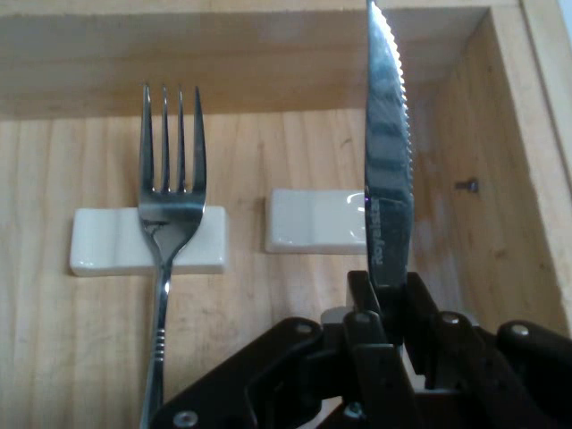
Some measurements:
Say whether pixel (378,288) sits closer to the lens than pixel (357,227) does. Answer yes or no. Yes.
Are the camera and pixel (17,370) separated by more than 30 cm? Answer yes or no. No.
Looking at this photo, would you say pixel (52,407) is nearer to the camera than pixel (130,138)? Answer yes or no. Yes.
Tell me the distance between the camera and pixel (130,256). 26.5 cm.
Could you work out the distance between pixel (17,370) and pixel (357,227)? 17.9 cm.
depth from camera for pixel (203,159) 27.6 cm.
Based on this photo, what's the distance between pixel (130,256) and pixel (378,288)? 14.2 cm.
